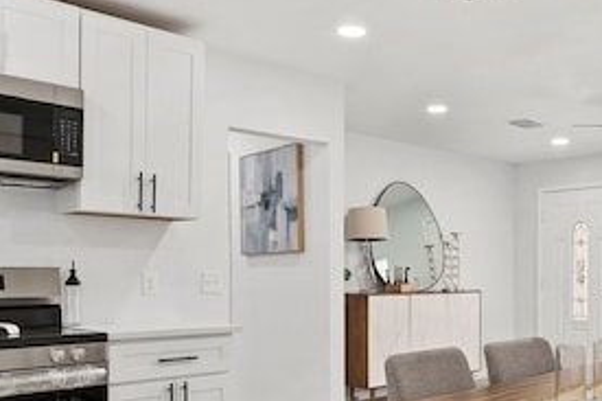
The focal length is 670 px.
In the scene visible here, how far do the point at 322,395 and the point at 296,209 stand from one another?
4.21ft

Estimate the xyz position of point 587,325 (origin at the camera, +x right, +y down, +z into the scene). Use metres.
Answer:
(3.09, 1.34, 6.81)

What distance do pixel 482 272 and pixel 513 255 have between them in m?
0.64

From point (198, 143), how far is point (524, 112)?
116 inches

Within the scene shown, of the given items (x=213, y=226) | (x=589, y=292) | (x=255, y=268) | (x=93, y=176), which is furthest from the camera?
(x=589, y=292)

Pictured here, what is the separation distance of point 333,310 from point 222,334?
3.73 feet

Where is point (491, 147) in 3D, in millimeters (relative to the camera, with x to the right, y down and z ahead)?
(1978, -530, 6840)

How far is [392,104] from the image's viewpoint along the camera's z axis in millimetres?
5189

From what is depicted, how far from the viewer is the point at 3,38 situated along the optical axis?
313cm

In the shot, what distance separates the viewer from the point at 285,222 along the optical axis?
4.87 m

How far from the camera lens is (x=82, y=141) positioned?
3.23 metres

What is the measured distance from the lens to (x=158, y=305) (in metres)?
3.71

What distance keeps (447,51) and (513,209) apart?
13.9 feet

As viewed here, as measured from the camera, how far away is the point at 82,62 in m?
3.31

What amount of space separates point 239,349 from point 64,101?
270 centimetres

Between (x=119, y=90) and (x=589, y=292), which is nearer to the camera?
(x=119, y=90)

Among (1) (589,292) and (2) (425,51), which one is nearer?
(2) (425,51)

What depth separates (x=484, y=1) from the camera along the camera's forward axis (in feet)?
10.6

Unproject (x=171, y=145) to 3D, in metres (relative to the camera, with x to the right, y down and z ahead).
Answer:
(-0.62, -0.26, 3.52)

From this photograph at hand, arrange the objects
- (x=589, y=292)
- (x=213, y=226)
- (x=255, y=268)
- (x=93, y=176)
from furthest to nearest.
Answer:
(x=589, y=292), (x=255, y=268), (x=213, y=226), (x=93, y=176)

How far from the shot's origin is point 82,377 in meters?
2.91

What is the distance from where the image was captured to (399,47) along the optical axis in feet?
12.8

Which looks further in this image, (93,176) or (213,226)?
(213,226)
